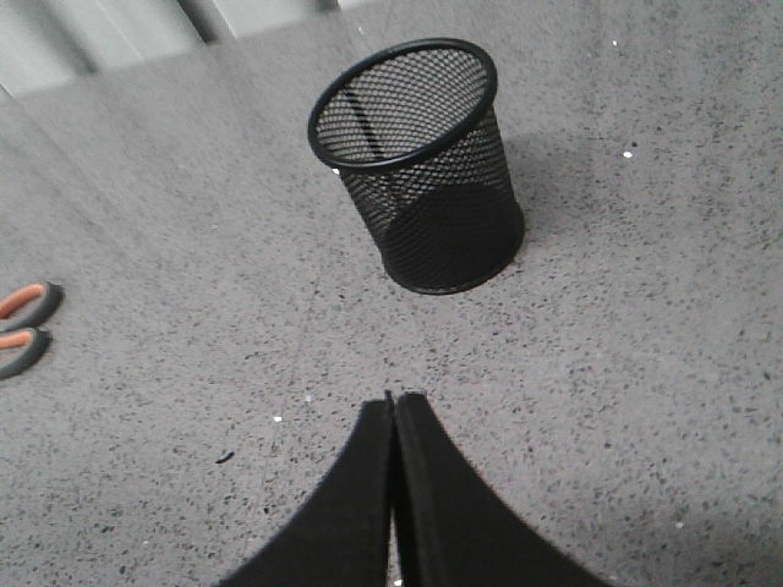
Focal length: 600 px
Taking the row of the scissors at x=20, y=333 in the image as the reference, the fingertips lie below it.
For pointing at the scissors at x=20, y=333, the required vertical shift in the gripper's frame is down.
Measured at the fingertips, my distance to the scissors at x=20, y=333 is 15 inches.
